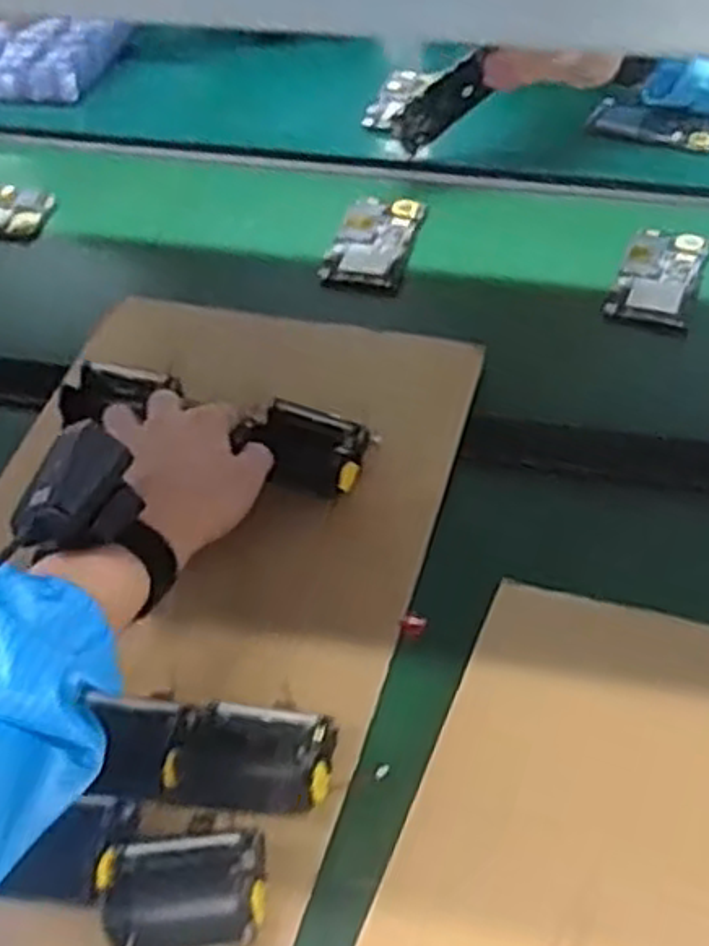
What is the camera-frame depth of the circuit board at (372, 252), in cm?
82.8
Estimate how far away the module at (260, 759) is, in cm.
51.0
